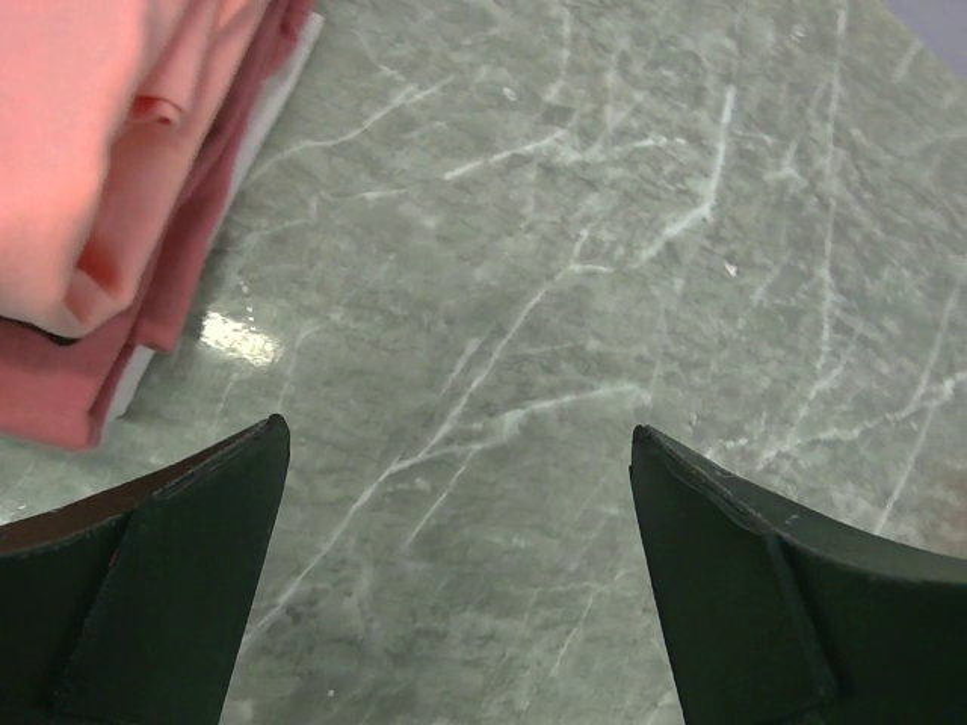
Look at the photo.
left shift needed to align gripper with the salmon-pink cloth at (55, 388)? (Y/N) Y
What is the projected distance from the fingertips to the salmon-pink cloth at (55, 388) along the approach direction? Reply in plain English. Ignoring sideways offset, the salmon-pink cloth at (55, 388) is ahead of the fingertips along the tool axis by 2.4 centimeters.
